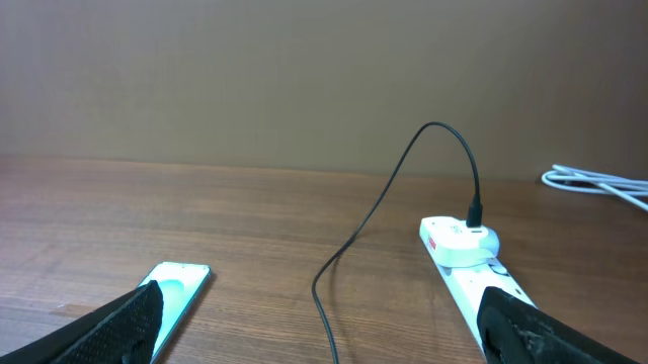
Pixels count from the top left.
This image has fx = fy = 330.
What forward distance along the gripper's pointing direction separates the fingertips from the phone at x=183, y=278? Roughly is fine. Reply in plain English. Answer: The approach-axis offset between the TCP and the phone at x=183, y=278 is 21 centimeters.
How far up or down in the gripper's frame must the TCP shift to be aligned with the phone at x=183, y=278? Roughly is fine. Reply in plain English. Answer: The up/down offset of the phone at x=183, y=278 from the tool axis, in the tool frame, is 18 centimeters down.
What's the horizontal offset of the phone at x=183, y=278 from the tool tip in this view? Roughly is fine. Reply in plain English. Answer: The left-right offset of the phone at x=183, y=278 with respect to the end effector is 15 centimeters to the left.
